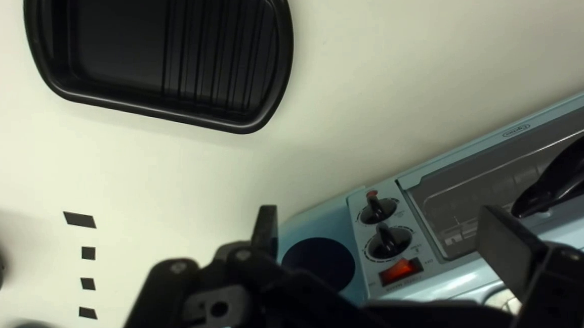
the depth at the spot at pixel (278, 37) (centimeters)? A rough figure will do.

36cm

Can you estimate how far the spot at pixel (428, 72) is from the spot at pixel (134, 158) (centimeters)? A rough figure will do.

34cm

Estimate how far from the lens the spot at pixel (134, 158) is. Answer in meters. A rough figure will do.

0.44m

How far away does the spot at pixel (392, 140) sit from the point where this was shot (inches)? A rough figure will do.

16in

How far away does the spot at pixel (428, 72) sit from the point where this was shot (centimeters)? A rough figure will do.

38cm

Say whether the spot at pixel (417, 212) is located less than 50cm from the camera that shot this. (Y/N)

Y

